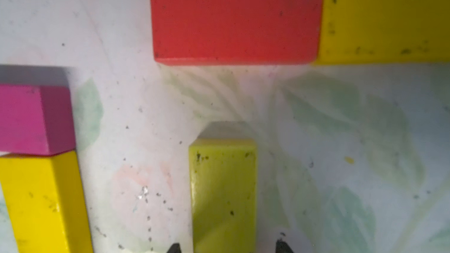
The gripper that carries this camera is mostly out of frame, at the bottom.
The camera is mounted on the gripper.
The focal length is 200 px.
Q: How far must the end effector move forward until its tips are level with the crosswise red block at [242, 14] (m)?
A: 0.019 m
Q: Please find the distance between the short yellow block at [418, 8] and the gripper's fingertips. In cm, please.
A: 11.4 cm
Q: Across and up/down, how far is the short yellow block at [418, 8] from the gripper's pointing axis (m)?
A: right by 0.064 m, up by 0.093 m
